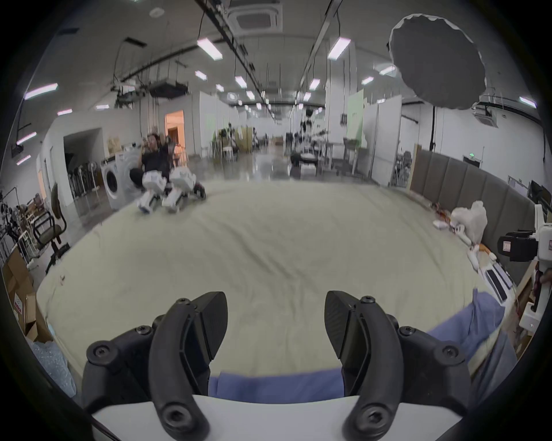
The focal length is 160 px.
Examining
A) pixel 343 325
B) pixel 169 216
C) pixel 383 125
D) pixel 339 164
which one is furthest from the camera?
pixel 339 164

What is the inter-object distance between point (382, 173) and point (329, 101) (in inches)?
146.47

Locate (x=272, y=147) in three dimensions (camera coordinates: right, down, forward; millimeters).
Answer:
(-145, -3013, 6238)

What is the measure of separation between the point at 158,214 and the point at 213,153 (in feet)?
19.56

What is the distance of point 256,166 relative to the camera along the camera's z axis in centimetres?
425.9

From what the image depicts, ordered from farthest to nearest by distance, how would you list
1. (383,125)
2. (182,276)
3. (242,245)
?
(383,125)
(242,245)
(182,276)

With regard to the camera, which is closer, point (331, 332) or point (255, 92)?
point (331, 332)

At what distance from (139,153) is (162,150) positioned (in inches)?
12.70

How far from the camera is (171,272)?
31.4 cm

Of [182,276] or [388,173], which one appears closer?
[182,276]

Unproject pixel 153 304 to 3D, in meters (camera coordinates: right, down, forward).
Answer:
(-0.242, 0.164, 0.232)

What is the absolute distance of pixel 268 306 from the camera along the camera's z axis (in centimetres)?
26.1

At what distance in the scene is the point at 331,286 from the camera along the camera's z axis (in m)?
0.30

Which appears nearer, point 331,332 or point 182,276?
point 331,332

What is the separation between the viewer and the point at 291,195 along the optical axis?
2.524 feet

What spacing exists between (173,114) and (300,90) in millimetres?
5507

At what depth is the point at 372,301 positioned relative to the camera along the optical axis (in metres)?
0.08

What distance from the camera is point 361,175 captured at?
3524mm

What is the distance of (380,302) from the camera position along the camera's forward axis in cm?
25.1

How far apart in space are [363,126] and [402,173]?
1.52m

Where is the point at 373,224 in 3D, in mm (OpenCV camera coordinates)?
(352, 15, 525)

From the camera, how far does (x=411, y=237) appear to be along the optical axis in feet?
1.47

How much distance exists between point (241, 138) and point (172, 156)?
5.02m
